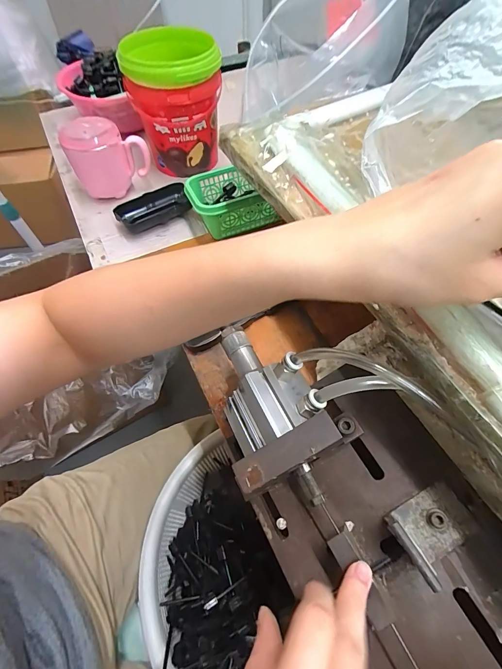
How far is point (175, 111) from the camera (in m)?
0.42
